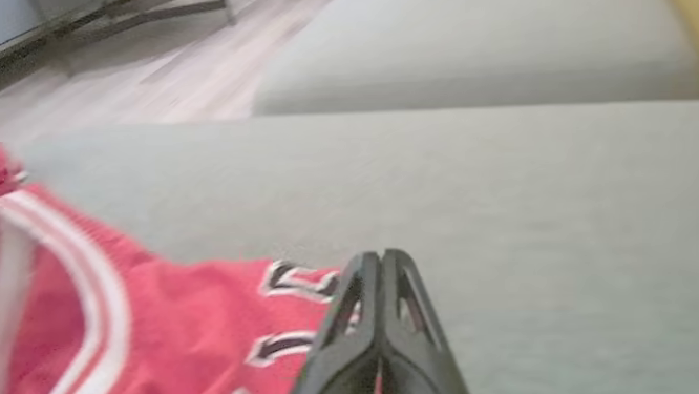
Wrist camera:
As for the point at (260, 62) and the point at (481, 147), the farther away is the point at (260, 62).
In this image, the depth of the point at (411, 147) is roughly 38.7 cm.
The camera is separated from the point at (441, 188) by 33.0 cm.
The image puts the point at (690, 32) at a depth of 61.0 cm.
When the point at (22, 107) and the point at (288, 229) are compared by distance to the camera, the closer is the point at (288, 229).
